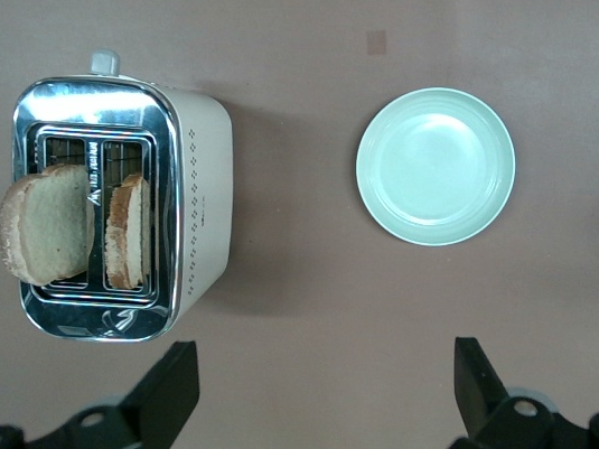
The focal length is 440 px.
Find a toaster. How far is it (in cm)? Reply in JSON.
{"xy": [118, 124], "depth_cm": 37.9}
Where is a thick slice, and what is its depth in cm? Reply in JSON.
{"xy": [45, 211], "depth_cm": 36.8}
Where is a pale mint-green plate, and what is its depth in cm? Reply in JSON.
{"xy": [436, 152], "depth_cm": 55.5}
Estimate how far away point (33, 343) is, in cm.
59.9
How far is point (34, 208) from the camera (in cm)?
35.8
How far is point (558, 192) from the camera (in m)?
0.57
